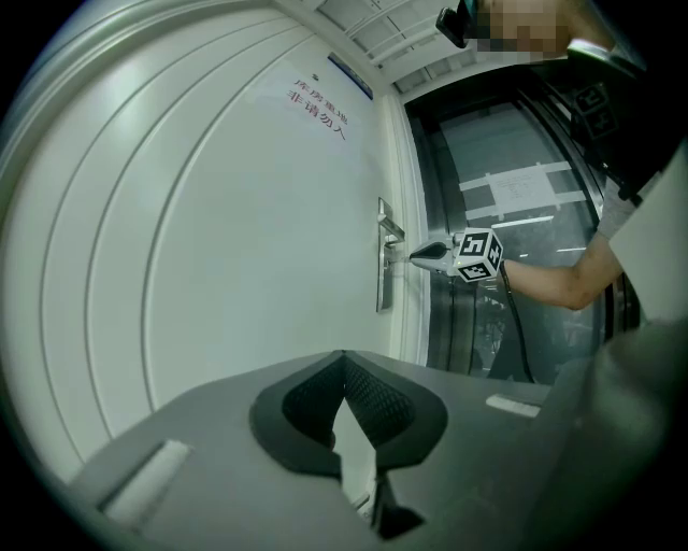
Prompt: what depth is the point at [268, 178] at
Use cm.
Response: roughly 22.5cm

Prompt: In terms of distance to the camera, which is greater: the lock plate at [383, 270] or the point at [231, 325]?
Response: the lock plate at [383, 270]

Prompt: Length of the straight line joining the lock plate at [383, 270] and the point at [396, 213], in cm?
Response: roughly 22.2cm

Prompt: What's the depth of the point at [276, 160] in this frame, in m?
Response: roughly 0.235m

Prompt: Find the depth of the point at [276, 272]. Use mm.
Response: roughly 233mm

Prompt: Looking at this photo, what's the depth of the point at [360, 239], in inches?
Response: roughly 15.0in

